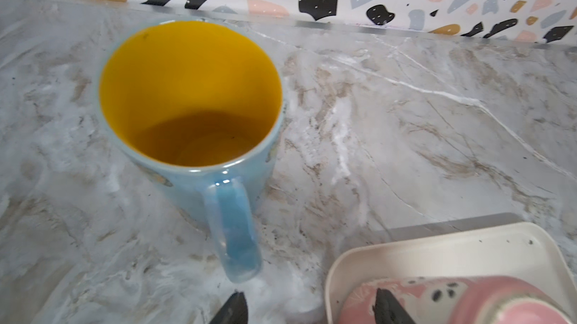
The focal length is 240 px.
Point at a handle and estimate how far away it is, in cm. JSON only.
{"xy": [226, 199], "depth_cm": 10.9}
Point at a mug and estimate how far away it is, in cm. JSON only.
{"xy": [190, 95], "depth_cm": 16.7}
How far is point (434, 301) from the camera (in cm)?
11.7
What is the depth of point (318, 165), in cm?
24.5
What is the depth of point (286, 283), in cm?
19.9
